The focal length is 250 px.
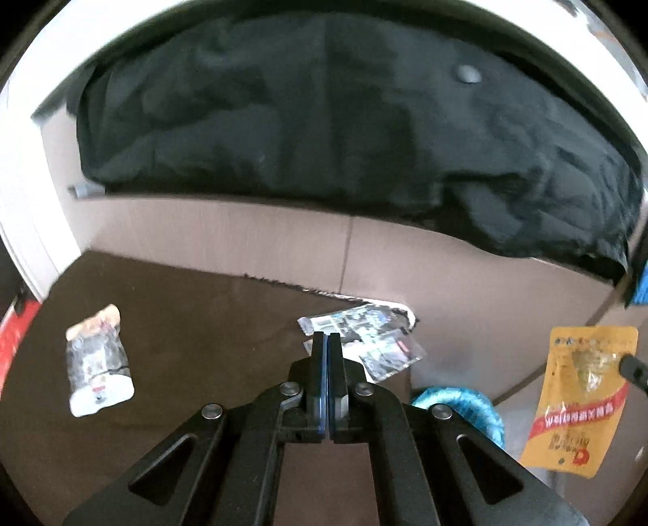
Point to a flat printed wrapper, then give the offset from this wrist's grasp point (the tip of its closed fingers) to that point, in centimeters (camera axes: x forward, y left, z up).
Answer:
(373, 336), offset (9.3, -4.5, -2.5)

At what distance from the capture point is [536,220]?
6.24 inches

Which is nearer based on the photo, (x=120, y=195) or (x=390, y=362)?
(x=390, y=362)

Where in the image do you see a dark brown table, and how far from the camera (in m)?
(195, 315), 0.220 m

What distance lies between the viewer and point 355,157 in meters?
0.156

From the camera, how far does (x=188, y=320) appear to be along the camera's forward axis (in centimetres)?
21.5

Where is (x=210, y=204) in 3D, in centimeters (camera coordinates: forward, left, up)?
(23.1, 11.7, 7.0)

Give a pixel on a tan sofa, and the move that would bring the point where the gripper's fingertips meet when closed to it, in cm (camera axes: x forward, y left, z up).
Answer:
[466, 275], offset (10.4, -15.1, 3.2)

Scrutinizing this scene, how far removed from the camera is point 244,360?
0.635ft

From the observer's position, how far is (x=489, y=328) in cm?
28.4

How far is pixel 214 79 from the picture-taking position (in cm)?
13.0

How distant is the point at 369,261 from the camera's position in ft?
0.807

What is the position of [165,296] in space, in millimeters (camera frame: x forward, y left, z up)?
(232, 174, -26)

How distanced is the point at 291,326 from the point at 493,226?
200 mm

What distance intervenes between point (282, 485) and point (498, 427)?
0.431m

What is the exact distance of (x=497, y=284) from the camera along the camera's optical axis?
0.766ft

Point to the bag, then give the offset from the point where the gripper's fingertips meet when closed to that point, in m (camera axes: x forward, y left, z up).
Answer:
(466,408), offset (0.241, -0.274, -0.227)

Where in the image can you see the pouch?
[582,405]

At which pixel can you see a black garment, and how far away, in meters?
(345, 122), 0.142 meters

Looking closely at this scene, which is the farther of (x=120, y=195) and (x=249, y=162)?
(x=120, y=195)

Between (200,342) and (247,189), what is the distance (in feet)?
0.468

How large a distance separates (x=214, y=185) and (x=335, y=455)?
0.246 metres

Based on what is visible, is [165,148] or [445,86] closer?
[445,86]
